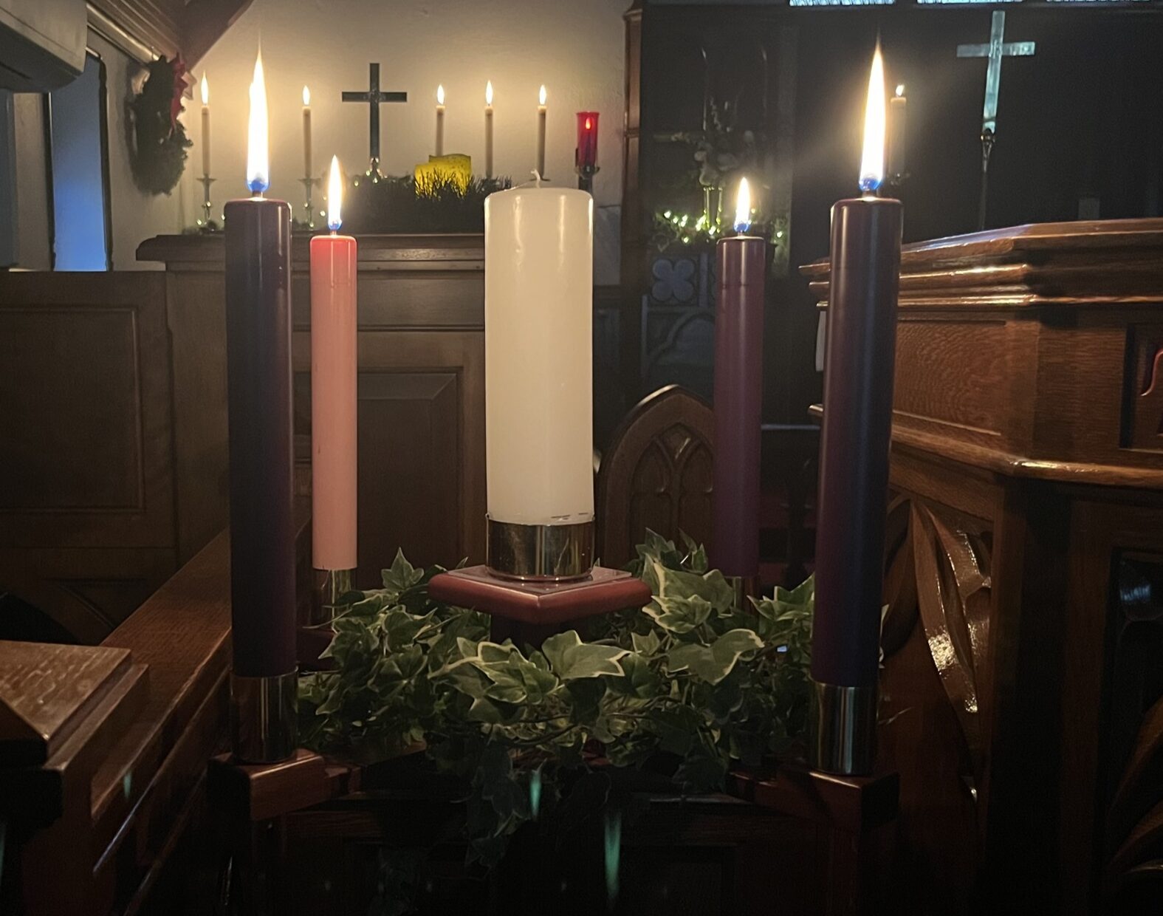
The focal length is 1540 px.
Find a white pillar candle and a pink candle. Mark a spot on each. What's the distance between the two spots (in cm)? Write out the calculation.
White pillar candle: pixel (539, 355), depth ≈ 102.4 cm
Pink candle: pixel (331, 388), depth ≈ 123.3 cm
Offset in the image plane ≈ 17.1 cm
Depth offset = 123.3 - 102.4 = 20.9 cm
Distance = √(offset in the image plane² + depth offset²) = √(17.1² + 20.9²) = 27.0 cm
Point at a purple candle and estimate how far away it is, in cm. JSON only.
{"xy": [853, 455], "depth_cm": 93.8}
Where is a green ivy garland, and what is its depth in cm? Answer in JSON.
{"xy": [565, 689], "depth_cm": 100.6}
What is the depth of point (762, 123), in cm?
572.9
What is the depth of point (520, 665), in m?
1.016
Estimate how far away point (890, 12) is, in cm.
572.9
